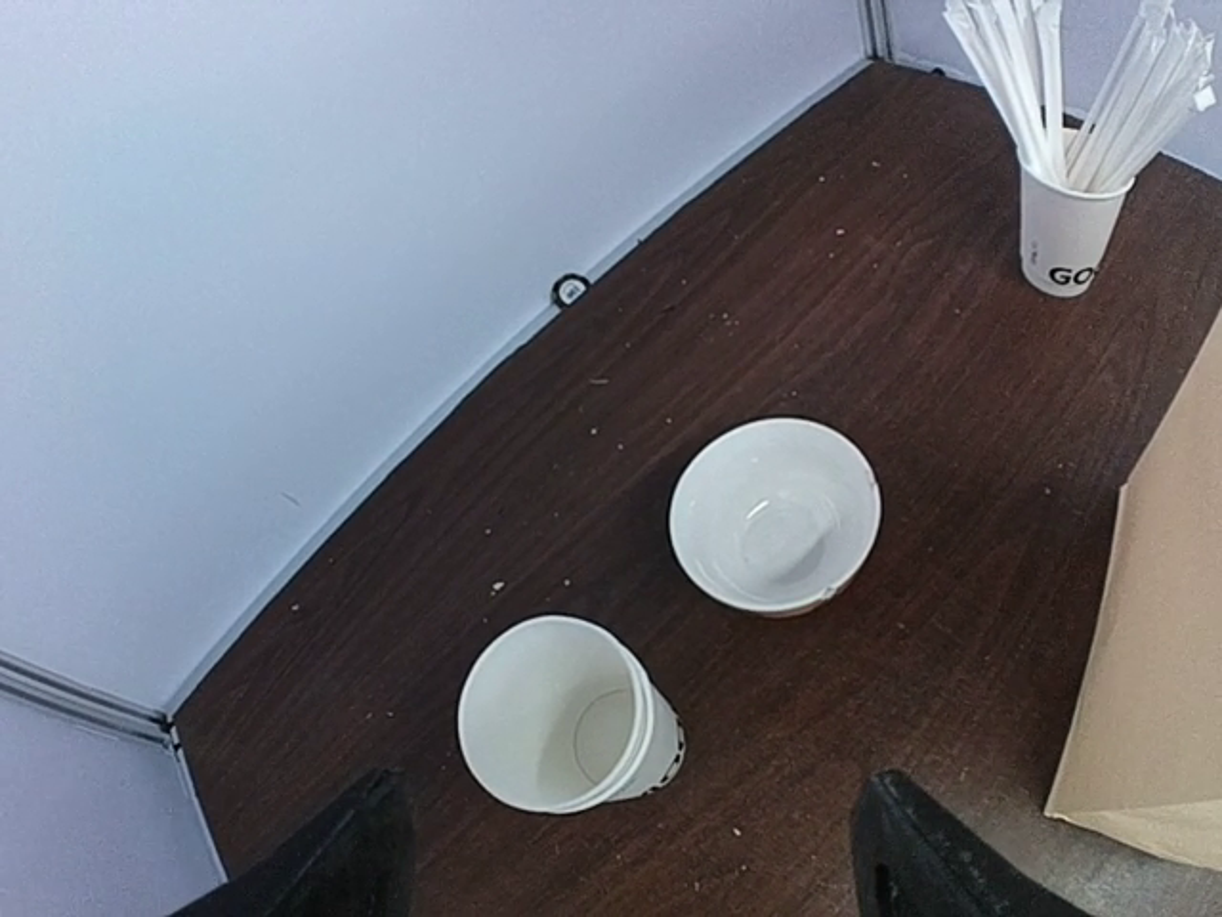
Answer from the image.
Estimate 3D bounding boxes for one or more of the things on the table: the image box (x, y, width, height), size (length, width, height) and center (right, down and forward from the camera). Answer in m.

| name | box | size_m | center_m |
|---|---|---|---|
| white paper cup | [458, 615, 227, 199] | [0.088, 0.088, 0.126] | [-0.008, 0.141, 0.310] |
| white bowl | [670, 418, 212, 199] | [0.114, 0.110, 0.060] | [0.100, 0.042, 0.370] |

